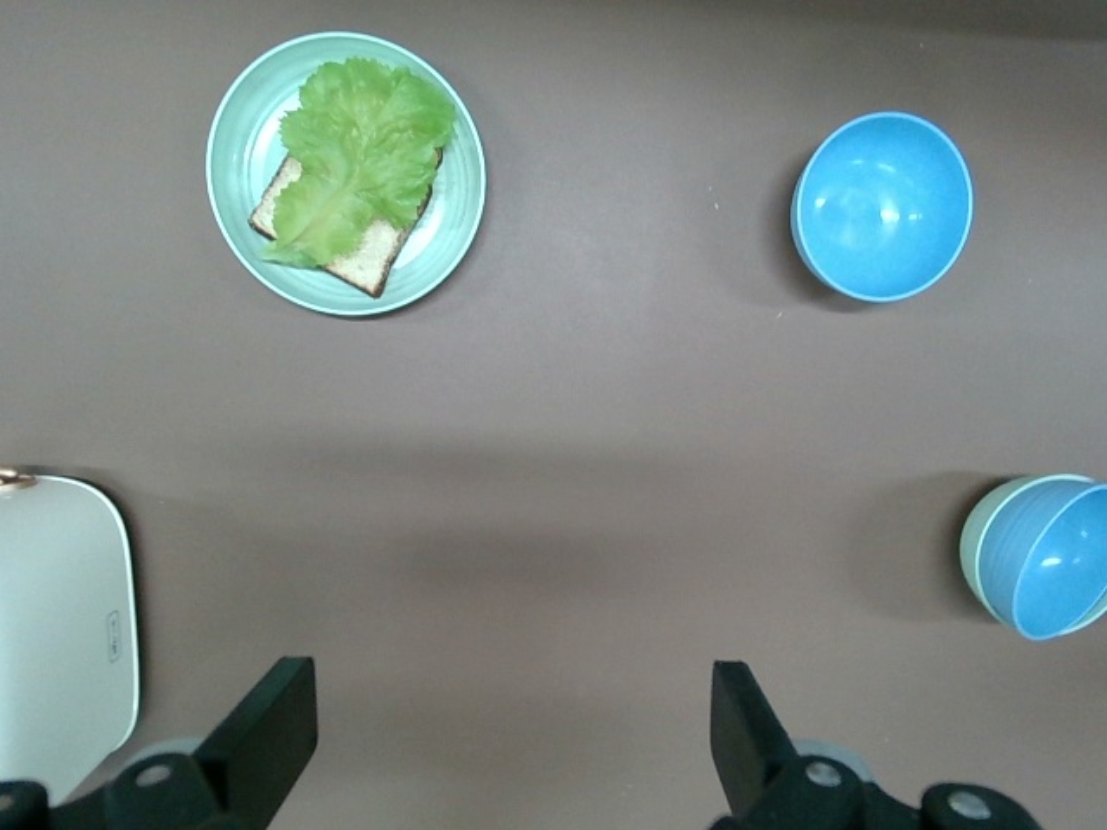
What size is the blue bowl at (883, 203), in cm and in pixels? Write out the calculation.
Actual span ≈ 13.1 cm
Opposite edges: (842, 290), (926, 122)
Span in pixels = √((926 − 842)² + (290 − 122)²) = 188 px
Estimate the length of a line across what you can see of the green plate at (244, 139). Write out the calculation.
Actual span ≈ 19.8 cm
Opposite edges: (206, 174), (485, 174)
Span in pixels = 485 − 206 = 279 px
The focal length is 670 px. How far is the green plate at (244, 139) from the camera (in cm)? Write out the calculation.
Depth = focal length × actual span / span in pixels = 670 × 19.8 / 279 = 47.5 cm
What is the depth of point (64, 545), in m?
0.46
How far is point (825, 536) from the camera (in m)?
0.56
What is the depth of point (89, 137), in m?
0.48
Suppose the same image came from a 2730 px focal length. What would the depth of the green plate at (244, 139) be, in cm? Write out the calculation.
Depth = focal length × actual span / span in pixels = 2730 × 19.8 / 279 = 193.7 cm
